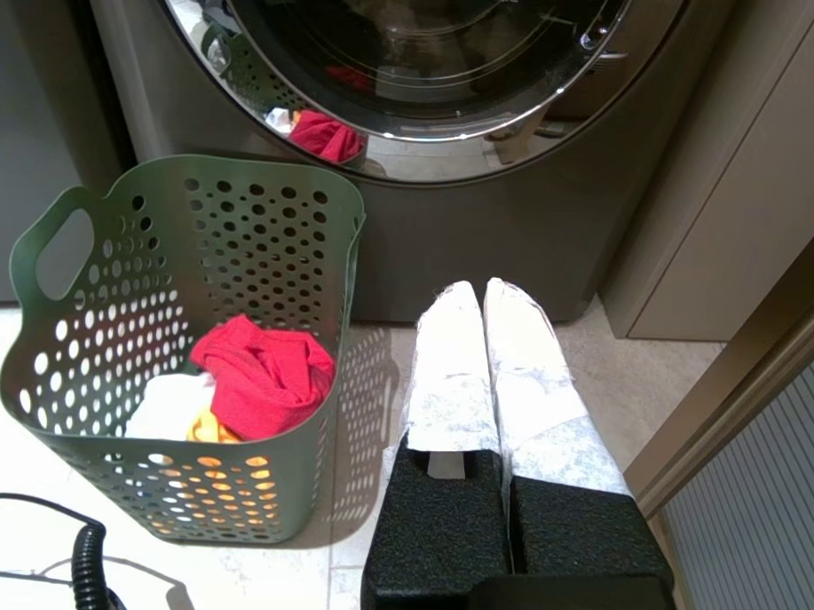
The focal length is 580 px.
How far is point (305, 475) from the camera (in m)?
0.553
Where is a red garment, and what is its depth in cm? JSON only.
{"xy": [322, 136], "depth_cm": 66.7}
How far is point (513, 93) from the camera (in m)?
0.679
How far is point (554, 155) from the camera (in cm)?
71.8
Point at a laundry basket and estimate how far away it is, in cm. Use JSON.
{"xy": [224, 233], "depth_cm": 75.4}
